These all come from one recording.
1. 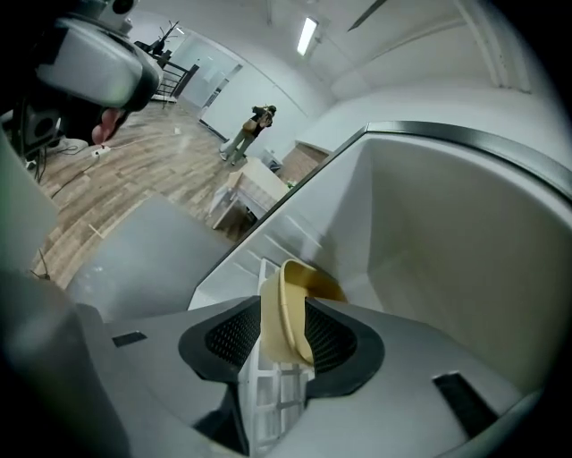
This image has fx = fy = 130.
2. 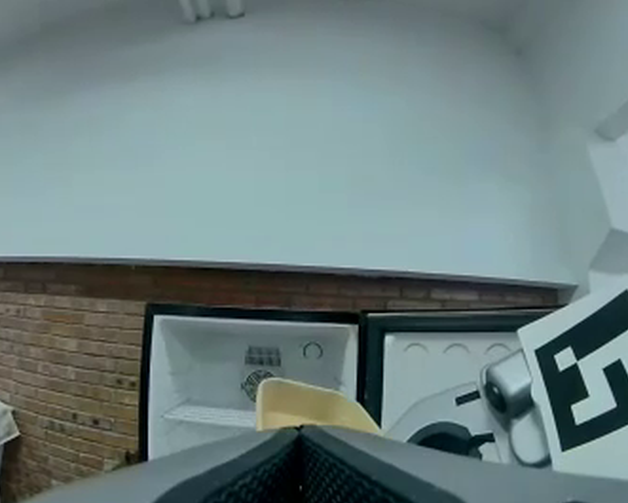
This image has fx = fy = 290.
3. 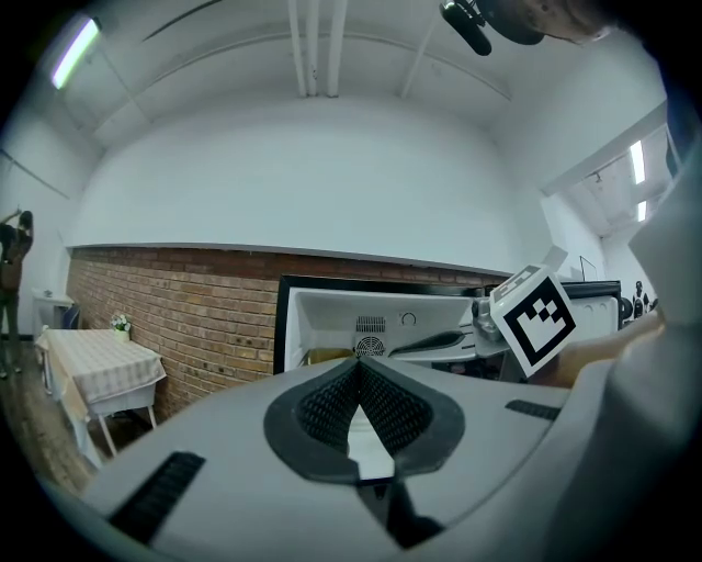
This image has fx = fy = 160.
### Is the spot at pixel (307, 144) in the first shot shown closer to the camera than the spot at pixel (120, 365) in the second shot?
no

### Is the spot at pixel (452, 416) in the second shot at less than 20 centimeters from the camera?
yes

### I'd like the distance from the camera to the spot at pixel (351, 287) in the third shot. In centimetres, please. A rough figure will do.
approx. 29 centimeters

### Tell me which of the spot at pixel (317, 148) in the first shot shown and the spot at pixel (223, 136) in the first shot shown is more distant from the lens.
the spot at pixel (223, 136) in the first shot shown

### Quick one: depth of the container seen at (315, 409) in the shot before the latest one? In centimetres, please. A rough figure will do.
approx. 28 centimeters

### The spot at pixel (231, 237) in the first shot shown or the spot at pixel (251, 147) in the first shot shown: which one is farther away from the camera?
the spot at pixel (251, 147) in the first shot shown

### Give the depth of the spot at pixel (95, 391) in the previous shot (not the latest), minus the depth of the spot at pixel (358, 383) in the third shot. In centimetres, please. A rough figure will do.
75 centimeters

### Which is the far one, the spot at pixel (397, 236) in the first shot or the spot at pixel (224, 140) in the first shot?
the spot at pixel (224, 140) in the first shot

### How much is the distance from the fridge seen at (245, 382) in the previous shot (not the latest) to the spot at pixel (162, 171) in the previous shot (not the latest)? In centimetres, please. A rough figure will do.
approx. 86 centimeters

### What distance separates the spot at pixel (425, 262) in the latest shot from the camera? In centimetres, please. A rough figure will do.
approx. 81 centimeters

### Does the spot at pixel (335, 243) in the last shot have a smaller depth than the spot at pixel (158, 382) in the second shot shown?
no

